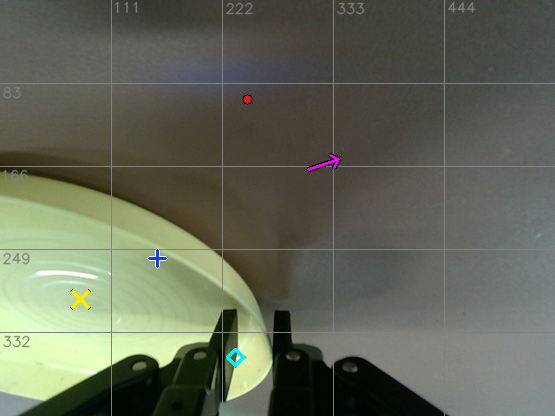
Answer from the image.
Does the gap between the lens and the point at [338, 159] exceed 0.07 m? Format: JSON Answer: {"result": true}
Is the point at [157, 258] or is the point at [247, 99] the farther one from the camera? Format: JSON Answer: {"result": "point at [157, 258]"}
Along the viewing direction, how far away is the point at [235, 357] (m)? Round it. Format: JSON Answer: {"result_m": 0.16}
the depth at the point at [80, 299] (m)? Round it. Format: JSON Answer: {"result_m": 0.16}
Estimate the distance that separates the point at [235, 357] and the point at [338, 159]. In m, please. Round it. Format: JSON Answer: {"result_m": 0.11}
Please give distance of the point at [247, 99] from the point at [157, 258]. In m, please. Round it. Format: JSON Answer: {"result_m": 0.07}
